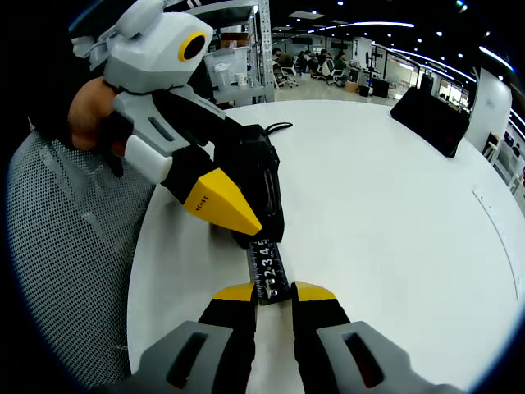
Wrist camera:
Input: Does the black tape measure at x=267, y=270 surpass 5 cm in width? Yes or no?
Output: No
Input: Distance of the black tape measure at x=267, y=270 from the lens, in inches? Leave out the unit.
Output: 4.6
